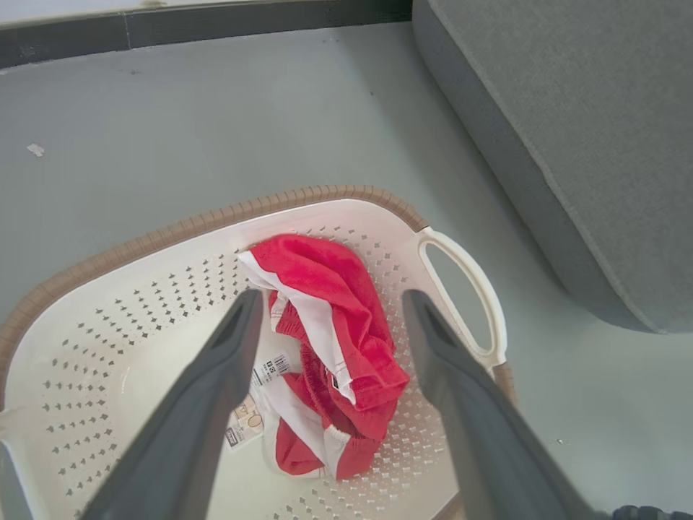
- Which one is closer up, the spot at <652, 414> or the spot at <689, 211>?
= spot at <689, 211>
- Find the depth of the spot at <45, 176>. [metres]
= 0.349
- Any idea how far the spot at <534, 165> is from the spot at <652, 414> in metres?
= 0.346
